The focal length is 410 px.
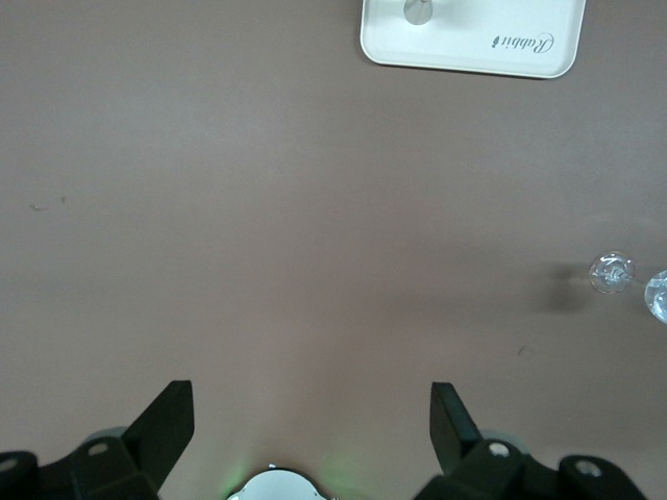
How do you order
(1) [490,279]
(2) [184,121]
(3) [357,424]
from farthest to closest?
(3) [357,424] → (1) [490,279] → (2) [184,121]

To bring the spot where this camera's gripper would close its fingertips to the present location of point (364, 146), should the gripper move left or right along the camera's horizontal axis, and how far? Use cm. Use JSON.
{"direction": "right", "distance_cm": 5.1}

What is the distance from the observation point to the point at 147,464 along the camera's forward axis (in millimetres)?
118

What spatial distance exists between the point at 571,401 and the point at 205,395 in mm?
620

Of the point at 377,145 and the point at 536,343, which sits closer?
the point at 377,145

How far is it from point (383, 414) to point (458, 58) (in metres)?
0.571

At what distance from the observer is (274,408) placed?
2.243 feet

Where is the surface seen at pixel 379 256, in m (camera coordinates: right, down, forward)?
(0.067, 0.003, 0.634)

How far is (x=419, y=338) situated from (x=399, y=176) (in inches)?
10.31

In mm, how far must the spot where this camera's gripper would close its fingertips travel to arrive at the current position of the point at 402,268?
489

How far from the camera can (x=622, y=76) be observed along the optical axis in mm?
583

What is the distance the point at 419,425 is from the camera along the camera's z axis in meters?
0.688

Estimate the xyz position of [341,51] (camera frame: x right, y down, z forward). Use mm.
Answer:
(6, -292, 578)

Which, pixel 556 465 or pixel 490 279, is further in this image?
pixel 556 465

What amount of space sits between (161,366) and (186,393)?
0.592 metres

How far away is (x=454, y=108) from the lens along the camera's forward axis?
592 millimetres

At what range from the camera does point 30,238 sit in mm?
631

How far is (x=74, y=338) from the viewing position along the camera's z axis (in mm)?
662

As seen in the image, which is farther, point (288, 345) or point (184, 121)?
point (288, 345)

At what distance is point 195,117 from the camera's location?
596 mm

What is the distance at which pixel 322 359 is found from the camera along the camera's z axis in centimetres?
66.7

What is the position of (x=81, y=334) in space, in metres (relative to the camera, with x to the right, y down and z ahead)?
(-0.421, 0.133, 0.661)

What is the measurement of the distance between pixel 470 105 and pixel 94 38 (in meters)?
0.554

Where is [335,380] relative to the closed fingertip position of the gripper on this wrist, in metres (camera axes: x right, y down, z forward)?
(0.007, 0.148, 0.510)

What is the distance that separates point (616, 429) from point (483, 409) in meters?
0.236

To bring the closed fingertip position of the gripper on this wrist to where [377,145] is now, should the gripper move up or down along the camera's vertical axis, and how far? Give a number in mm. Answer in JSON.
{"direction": "up", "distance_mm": 225}

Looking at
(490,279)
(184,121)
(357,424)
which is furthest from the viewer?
(357,424)
